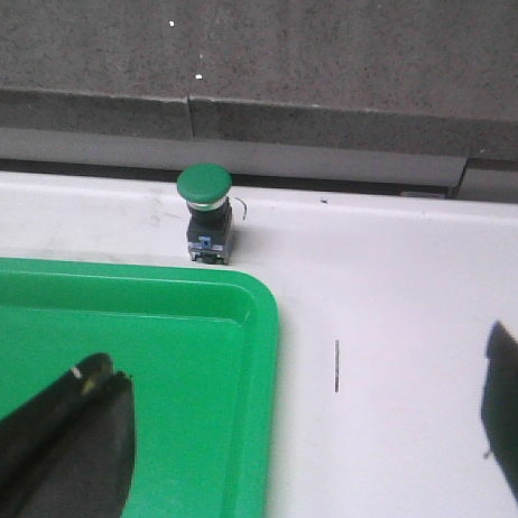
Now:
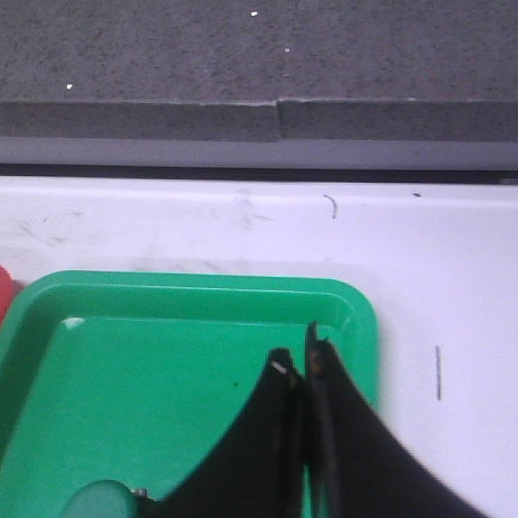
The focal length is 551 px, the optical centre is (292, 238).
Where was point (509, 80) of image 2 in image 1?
[403, 95]
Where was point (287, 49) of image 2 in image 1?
[201, 56]
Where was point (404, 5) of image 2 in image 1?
[314, 27]
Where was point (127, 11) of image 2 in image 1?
[45, 11]
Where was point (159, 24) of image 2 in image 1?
[77, 24]
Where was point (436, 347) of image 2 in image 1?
[336, 340]
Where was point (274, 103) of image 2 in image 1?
[185, 100]
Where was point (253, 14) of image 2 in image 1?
[171, 23]
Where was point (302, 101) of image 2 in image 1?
[212, 100]
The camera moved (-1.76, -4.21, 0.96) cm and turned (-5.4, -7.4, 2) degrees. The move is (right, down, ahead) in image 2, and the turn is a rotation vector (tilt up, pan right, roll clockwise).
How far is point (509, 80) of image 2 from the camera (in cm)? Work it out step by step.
Same point in image 1: (403, 95)
Lens distortion: small
Without the rotation = (403, 95) rotated by (5.4, 7.4, -2) degrees = (478, 26)
Shift in y = 26 - 80 = -54 px
Pixels from centre = 26 - 238 = -212 px
Depth = (focal length × move down - pixels from centre × move ahead) / shift = (551 × (-4.21) - (-212) × 0.96) / (-54) = (-2319.71 - (-203.52)) / (-54) = -2116.19 / (-54) = 39.2 cm
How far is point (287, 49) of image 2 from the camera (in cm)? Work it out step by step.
Same point in image 1: (201, 56)
Lens distortion: small
Without the rotation = (201, 56) rotated by (5.4, 7.4, -2) degrees = (264, 2)
Shift in y = 2 - 49 = -47 px
Pixels from centre = 2 - 238 = -236 px
Depth = (focal length × move down - pixels from centre × move ahead) / shift = (551 × (-4.21) - (-236) × 0.96) / (-47) = (-2319.71 - (-226.56)) / (-47) = -2093.15 / (-47) = 44.5 cm
